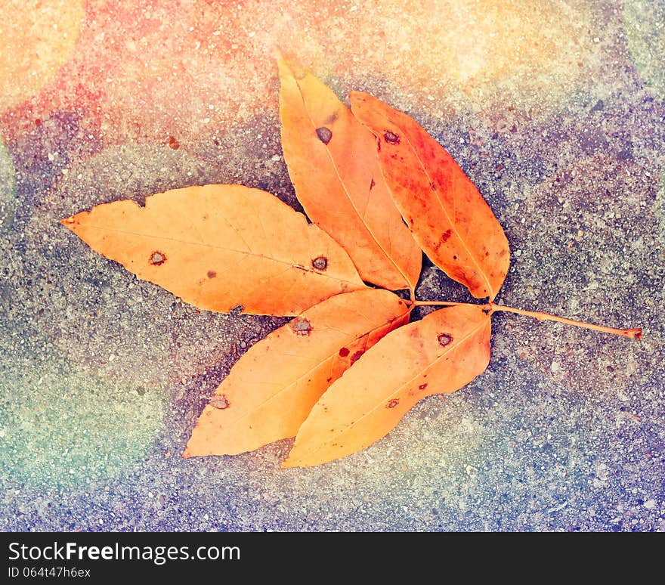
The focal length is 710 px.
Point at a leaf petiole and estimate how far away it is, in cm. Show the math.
Pixel: (538, 314)
Edge pixels: (413, 301), (640, 332)
Span in the image = sqrt((640 - 413)^2 + (332 - 301)^2) = 229 px
Real span ≈ 8.7 cm
Distance = focal length * real span / span in the image = 710 * 8.7 / 229 = 27.0 cm
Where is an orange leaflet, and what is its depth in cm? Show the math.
Pixel: (222, 249)
Edge pixels: (63, 219), (358, 276)
Span in the image = sqrt((358 - 63)^2 + (276 - 219)^2) = 300 px
Real span ≈ 10.5 cm
Distance = focal length * real span / span in the image = 710 * 10.5 / 300 = 24.9 cm
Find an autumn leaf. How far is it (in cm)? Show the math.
Pixel: (324, 278)
Edge pixels: (75, 233), (637, 328)
Span in the image = sqrt((637 - 75)^2 + (328 - 233)^2) = 570 px
Real span ≈ 20.2 cm
Distance = focal length * real span / span in the image = 710 * 20.2 / 570 = 25.2 cm
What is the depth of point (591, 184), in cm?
28.4
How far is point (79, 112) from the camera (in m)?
0.282
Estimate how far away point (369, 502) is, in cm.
29.9
